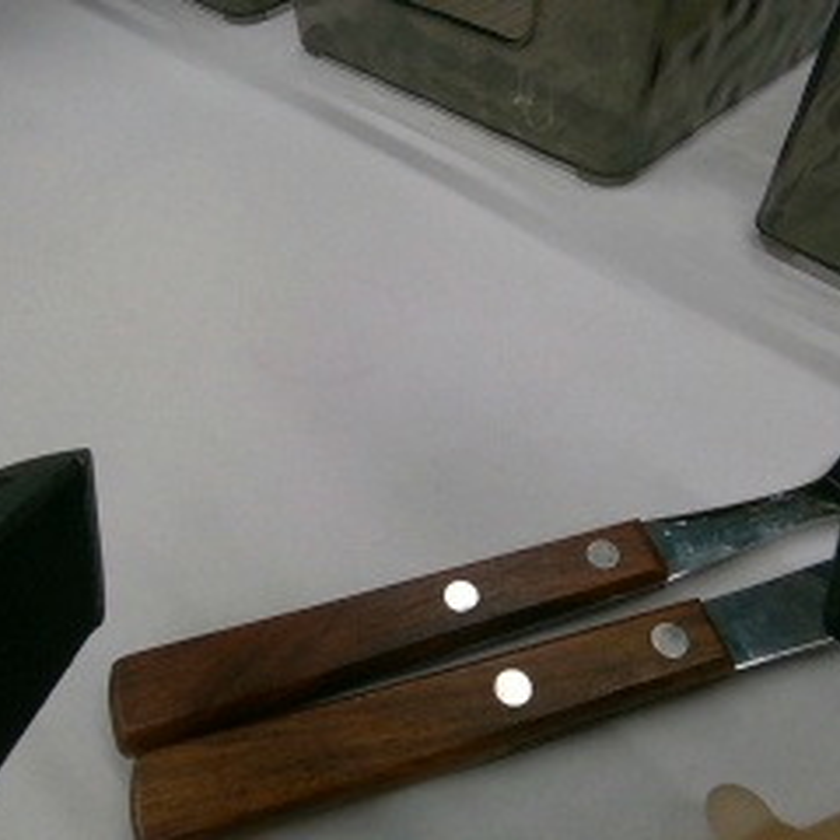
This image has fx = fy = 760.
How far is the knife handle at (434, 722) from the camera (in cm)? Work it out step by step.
Real span ≈ 9.5 cm
Opposite edges: (133, 806), (720, 643)
Apparent span = √((720 - 133)² + (806 - 643)²) = 609 px
Depth = focal length × real span / apparent span = 760 × 9.5 / 609 = 11.9 cm
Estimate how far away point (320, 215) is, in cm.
22.0
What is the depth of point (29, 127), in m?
0.27
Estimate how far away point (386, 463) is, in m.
0.16
